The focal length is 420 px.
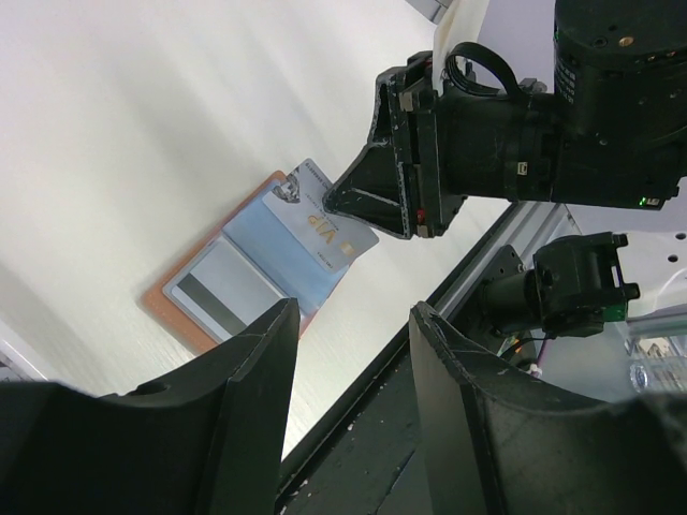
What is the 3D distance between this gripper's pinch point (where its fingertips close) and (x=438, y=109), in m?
0.12

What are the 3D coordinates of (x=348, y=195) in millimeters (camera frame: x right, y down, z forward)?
(0, -44, 294)

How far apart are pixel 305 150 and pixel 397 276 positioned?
14.9 centimetres

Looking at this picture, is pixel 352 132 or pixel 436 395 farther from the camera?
pixel 352 132

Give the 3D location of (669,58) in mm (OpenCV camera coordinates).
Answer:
(106, -66, 138)

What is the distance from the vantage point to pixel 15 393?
3.4 cm

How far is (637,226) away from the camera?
2.103 ft

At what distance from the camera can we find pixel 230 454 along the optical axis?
0.07 metres

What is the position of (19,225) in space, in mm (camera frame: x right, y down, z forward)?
(-190, -19, 239)

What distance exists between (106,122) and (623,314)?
43.4cm

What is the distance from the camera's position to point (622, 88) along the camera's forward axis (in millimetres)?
152

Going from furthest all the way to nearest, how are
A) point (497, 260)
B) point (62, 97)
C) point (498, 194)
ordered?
1. point (497, 260)
2. point (62, 97)
3. point (498, 194)

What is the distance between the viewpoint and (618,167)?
0.632 feet

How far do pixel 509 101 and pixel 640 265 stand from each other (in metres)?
0.23

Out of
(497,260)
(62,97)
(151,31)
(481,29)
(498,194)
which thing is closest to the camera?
(498,194)

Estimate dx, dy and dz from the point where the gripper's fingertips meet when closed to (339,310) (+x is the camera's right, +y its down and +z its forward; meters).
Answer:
(-0.009, 0.026, 0.211)

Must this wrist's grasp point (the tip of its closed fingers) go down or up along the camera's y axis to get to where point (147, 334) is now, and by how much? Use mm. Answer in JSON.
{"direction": "down", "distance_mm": 29}

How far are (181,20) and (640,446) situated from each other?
40.7 centimetres

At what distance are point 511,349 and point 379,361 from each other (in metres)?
0.20

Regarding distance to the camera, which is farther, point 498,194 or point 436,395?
point 498,194

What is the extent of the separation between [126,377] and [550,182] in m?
0.27

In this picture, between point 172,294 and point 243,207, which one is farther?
point 243,207

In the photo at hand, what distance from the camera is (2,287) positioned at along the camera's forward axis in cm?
22.7

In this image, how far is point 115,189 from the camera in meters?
0.28

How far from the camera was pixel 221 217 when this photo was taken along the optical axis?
1.036 feet

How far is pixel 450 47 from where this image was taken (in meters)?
0.21

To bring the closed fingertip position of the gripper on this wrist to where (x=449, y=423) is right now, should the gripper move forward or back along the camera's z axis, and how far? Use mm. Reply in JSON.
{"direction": "back", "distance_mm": 62}
